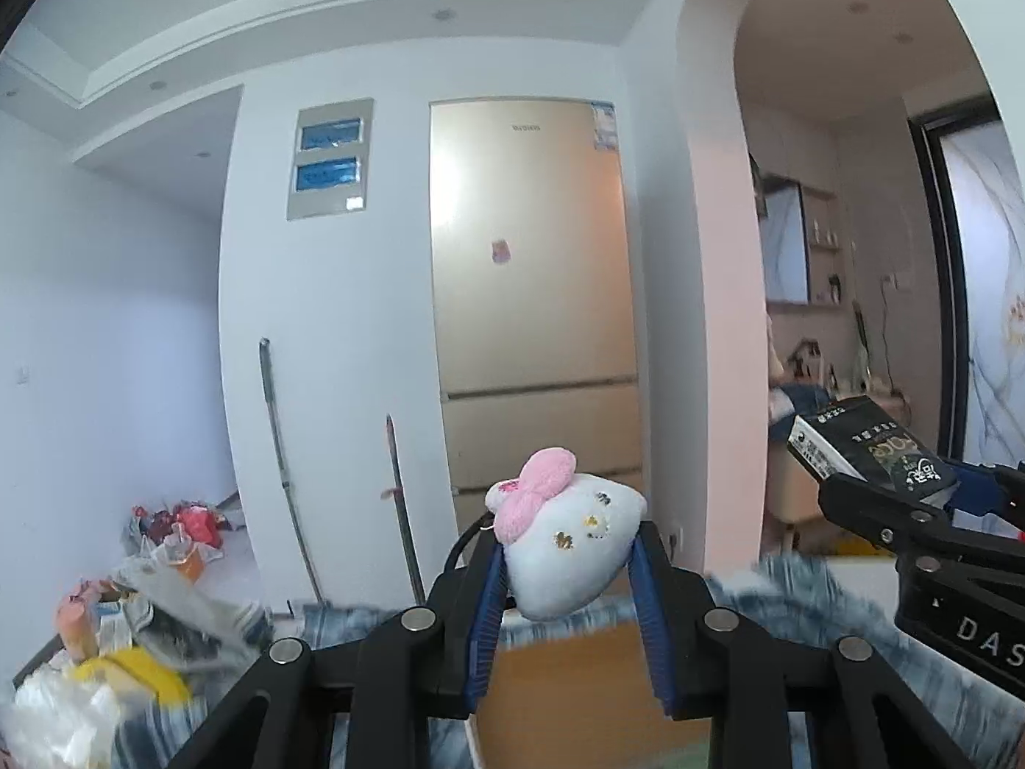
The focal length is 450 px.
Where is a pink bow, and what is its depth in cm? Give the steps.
Location: (547, 472)
Endpoints: (494, 529), (568, 450)
Size in the image = sqrt((568 - 494)^2 + (529 - 450)^2) = 108 px
True size: about 2.8 cm
Depth = focal length * true size / size in the image = 450 * 2.8 / 108 = 11.7 cm
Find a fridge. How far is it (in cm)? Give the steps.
Location: (534, 319)
Endpoints: (435, 317), (631, 302)
Size in the image = sqrt((631 - 435)^2 + (317 - 302)^2) = 197 px
True size: about 51.0 cm
Depth = focal length * true size / size in the image = 450 * 51.0 / 197 = 116.5 cm
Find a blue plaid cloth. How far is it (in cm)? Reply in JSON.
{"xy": [792, 595], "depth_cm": 44.3}
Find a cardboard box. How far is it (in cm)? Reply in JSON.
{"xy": [571, 711], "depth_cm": 35.8}
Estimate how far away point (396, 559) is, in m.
1.632
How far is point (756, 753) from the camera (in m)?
0.045
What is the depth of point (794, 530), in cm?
195.8
